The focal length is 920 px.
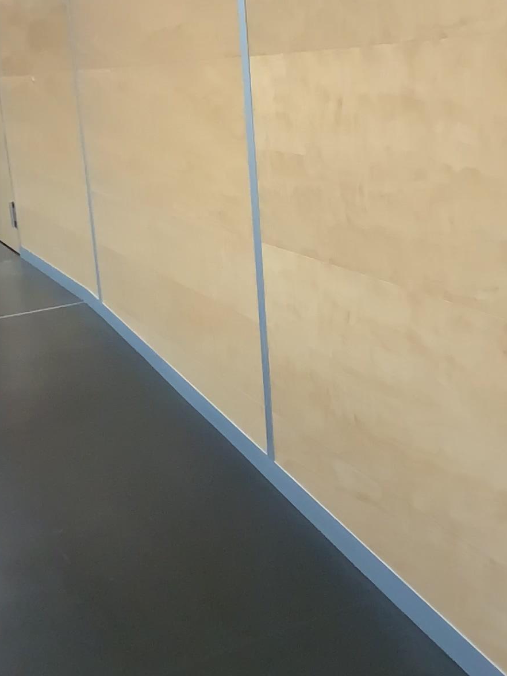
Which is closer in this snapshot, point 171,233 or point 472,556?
point 472,556

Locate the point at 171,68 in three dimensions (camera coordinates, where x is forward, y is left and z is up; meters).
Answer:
(2.87, 0.26, 0.86)

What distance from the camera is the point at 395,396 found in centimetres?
206

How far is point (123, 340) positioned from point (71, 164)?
0.92 meters

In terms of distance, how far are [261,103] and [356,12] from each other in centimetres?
51

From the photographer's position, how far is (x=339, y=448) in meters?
2.35

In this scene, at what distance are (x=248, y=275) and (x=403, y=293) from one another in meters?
0.77

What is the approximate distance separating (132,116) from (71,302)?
4.53 ft

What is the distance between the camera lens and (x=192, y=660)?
2.03m

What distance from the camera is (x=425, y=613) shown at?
6.92ft

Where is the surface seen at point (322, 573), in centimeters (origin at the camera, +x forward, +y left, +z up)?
(232, -17, -58)

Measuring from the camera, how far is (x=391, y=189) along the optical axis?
1.92 metres

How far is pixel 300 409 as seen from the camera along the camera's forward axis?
8.20 feet

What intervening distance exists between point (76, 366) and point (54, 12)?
1.61 meters

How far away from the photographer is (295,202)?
231 centimetres

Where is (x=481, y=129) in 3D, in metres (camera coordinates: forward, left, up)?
(1.62, -0.41, 0.37)

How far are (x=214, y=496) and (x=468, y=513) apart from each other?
95 cm

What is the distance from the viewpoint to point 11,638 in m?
2.09

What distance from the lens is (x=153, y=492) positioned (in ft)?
8.84
